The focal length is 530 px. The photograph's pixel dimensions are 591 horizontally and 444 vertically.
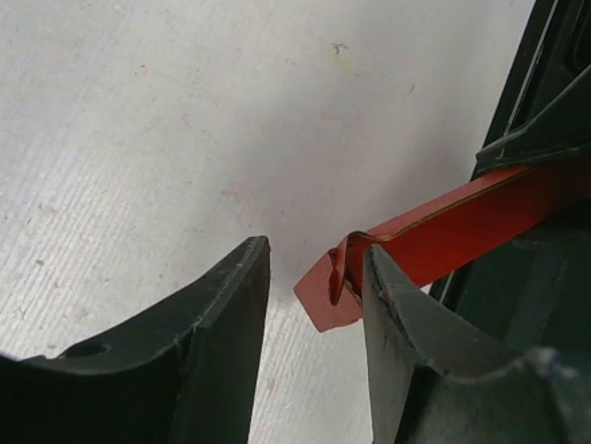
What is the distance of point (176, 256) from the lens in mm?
270

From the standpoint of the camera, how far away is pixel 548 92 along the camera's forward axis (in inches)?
12.85

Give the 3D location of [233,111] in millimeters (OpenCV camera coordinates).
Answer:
(-32, -58, 277)

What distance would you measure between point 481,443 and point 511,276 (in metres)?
0.292

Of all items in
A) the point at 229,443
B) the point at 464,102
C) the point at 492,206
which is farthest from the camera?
the point at 464,102

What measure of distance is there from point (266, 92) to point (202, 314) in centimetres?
20.6

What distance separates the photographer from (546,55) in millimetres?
326

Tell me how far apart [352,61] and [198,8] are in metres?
0.088

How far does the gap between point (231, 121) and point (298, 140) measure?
3.7 centimetres

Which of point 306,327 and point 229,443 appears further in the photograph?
point 306,327

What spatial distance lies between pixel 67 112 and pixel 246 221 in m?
0.101

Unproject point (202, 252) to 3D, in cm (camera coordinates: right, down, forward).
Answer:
(-4.7, 1.5, 27.3)

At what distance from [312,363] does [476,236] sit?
13.7 centimetres

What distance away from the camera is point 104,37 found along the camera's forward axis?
0.262m

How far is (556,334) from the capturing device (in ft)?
1.058

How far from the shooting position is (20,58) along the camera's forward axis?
0.253 meters

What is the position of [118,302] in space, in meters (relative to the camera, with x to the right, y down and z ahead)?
(-0.085, 0.038, 0.263)

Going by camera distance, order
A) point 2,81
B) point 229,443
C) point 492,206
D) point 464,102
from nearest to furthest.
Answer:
1. point 229,443
2. point 492,206
3. point 2,81
4. point 464,102

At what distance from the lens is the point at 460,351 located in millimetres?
74

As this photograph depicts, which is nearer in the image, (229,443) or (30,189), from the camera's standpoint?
(229,443)

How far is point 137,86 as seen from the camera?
0.266 metres

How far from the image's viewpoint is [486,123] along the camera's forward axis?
12.39 inches

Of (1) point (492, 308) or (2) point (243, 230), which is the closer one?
(2) point (243, 230)
